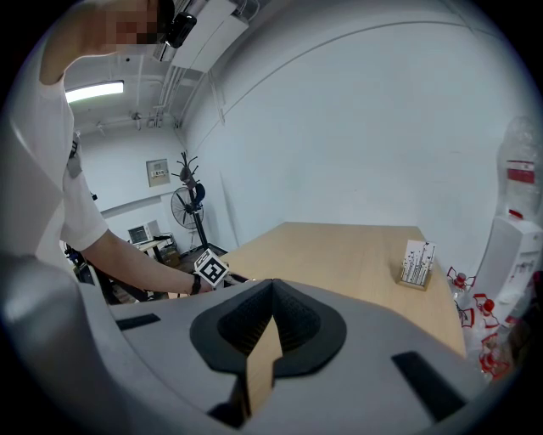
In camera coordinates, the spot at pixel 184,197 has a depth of 2.16 m.
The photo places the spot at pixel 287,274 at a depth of 0.48 m.
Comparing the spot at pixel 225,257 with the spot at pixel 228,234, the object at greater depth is the spot at pixel 228,234.
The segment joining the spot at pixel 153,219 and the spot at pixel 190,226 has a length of 0.90 m.
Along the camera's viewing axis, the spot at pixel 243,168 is 1.38 m out.
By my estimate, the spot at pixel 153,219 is 2.15 m from the camera.
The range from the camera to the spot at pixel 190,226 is 2.36 m.
